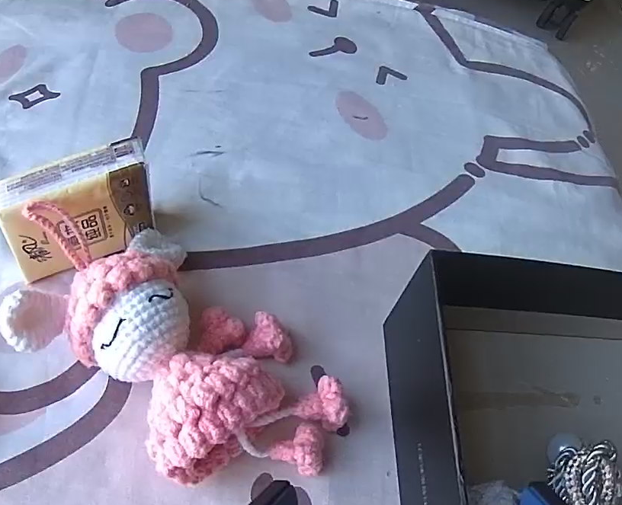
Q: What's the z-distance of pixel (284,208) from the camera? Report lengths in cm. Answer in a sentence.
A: Its depth is about 32.2 centimetres.
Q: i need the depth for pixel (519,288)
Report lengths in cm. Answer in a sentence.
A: It's roughly 26.1 centimetres from the lens.
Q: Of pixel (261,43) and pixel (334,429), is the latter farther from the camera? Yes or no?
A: No.
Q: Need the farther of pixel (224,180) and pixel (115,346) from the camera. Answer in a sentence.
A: Pixel (224,180) is deeper.
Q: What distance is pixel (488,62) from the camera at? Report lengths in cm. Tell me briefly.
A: 44.5 centimetres from the camera.
